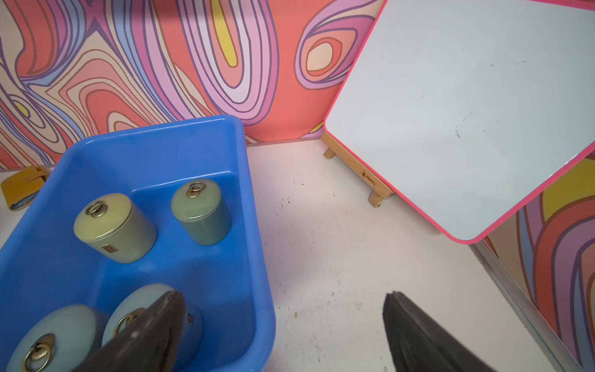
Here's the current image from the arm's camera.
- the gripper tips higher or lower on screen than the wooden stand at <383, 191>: lower
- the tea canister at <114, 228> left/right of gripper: left
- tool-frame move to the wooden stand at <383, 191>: right by 17.4 cm, then down by 9.5 cm, then forward by 28.1 cm
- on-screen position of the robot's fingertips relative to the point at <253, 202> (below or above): below
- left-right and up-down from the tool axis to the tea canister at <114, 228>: left by 26.2 cm, then down by 10.5 cm
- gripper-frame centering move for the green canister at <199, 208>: left by 14.0 cm, then down by 8.7 cm
